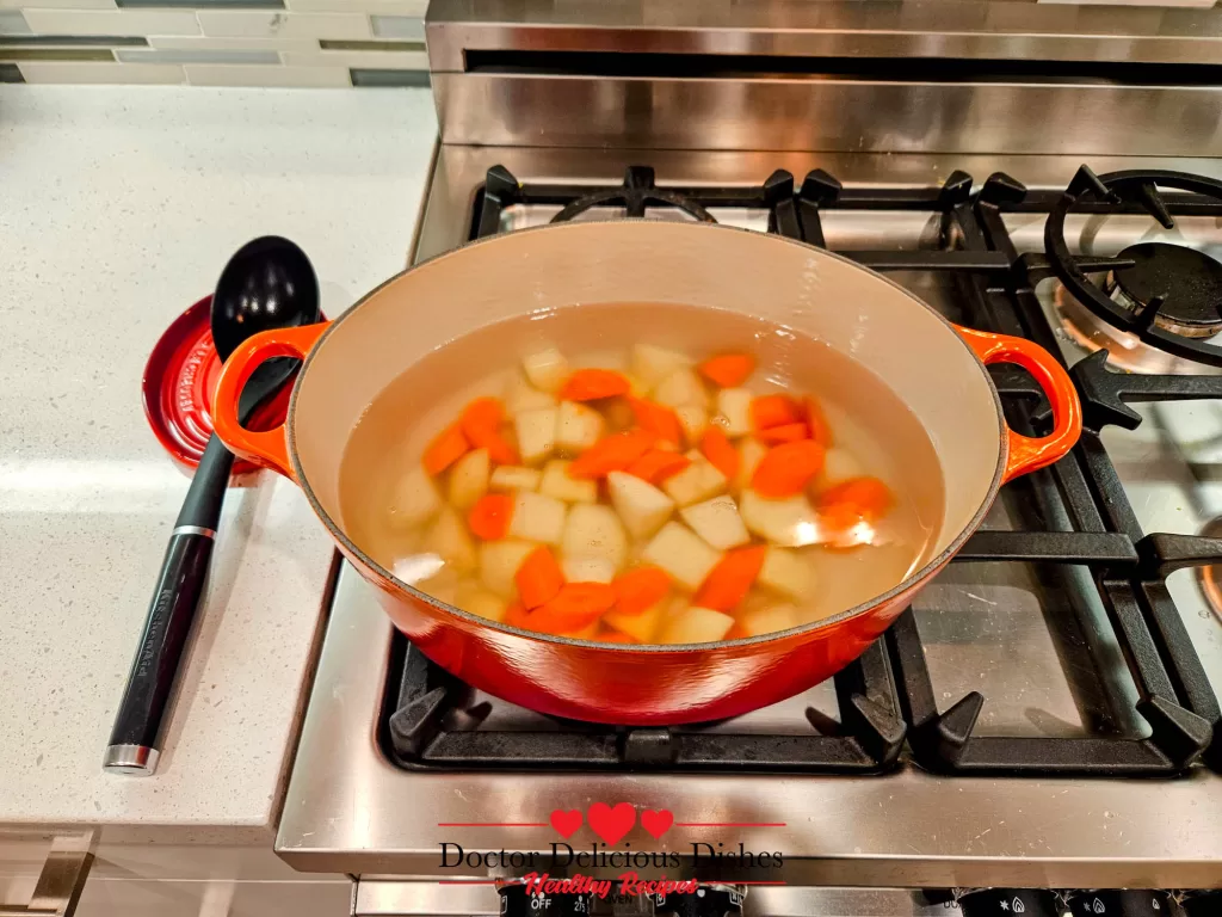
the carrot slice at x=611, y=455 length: 48 millimetres
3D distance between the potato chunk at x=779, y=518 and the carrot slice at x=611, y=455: 91 millimetres
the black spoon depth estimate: 524 millimetres
